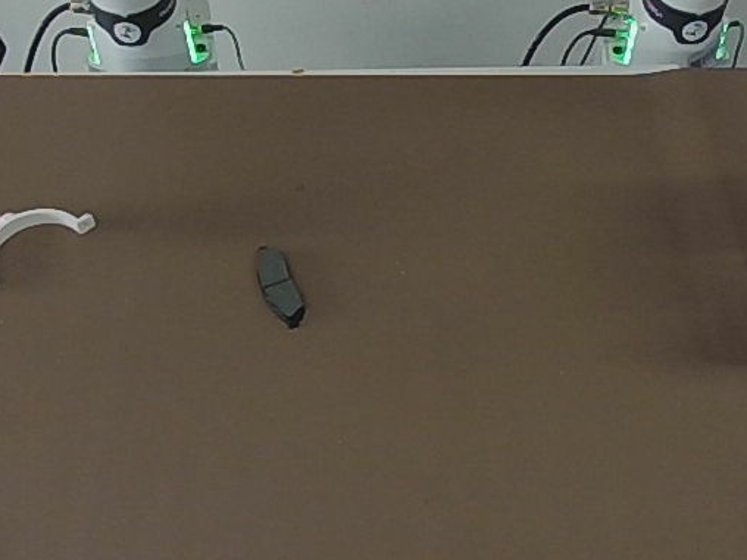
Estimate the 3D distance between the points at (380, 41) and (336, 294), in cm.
111.4
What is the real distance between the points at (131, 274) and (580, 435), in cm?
53.9
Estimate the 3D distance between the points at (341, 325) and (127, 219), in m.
0.304
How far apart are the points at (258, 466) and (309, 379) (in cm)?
10.8
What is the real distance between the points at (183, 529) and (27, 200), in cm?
47.8
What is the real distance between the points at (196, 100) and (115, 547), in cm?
59.9
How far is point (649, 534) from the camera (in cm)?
87.7
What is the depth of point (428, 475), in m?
0.907
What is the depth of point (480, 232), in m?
1.095
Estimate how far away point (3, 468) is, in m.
0.905
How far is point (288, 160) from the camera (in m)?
1.154
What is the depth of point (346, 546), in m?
0.864
